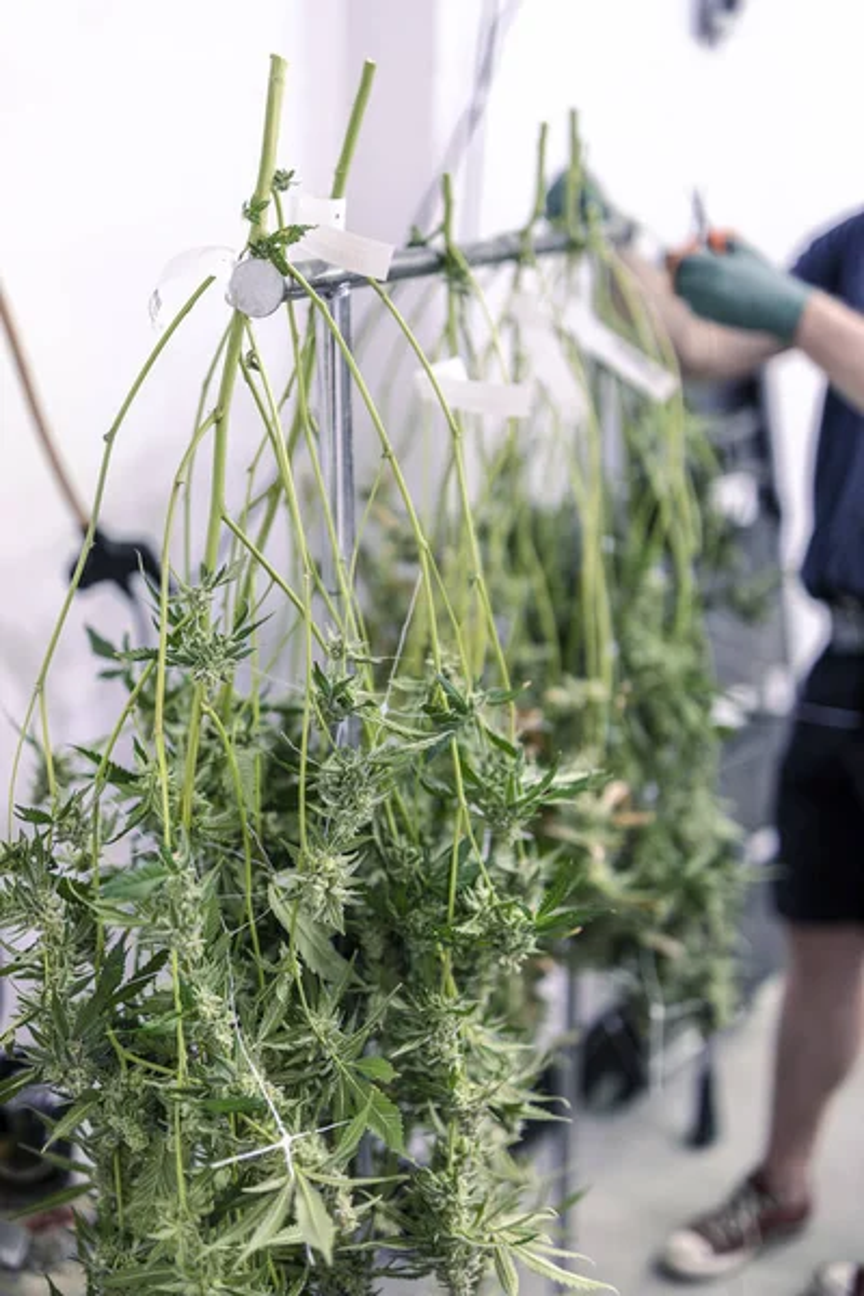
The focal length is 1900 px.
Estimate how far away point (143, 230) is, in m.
2.313
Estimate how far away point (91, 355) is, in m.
2.352
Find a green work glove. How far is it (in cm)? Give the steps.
Position in the image: (741, 290)
Edges: (677, 268), (802, 312)
Size in pixels = sqrt((802 - 677)^2 + (312 - 268)^2) = 133 px
Actual size: about 20.2 cm
Depth = focal length * actual size / size in pixels = 1900 * 20.2 / 133 = 288.6 cm
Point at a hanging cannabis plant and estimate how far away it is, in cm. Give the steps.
Position in the image: (592, 597)
Edges: (541, 143), (703, 1024)
Size in pixels = sqrt((703 - 541)^2 + (1024 - 143)^2) = 896 px
Actual size: about 136.9 cm
Depth = focal length * actual size / size in pixels = 1900 * 136.9 / 896 = 290.3 cm
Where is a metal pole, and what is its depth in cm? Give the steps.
Position in the image: (338, 456)
Edges: (333, 288), (342, 746)
Size in pixels = sqrt((342 - 333)^2 + (746 - 288)^2) = 458 px
Actual size: about 50.8 cm
Depth = focal length * actual size / size in pixels = 1900 * 50.8 / 458 = 210.7 cm
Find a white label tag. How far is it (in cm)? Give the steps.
Position in the image: (476, 392)
Edges: (415, 376), (530, 407)
Size in pixels = sqrt((530 - 415)^2 + (407 - 376)^2) = 119 px
Actual size: about 14.1 cm
Depth = focal length * actual size / size in pixels = 1900 * 14.1 / 119 = 225.1 cm
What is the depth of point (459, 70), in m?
2.801
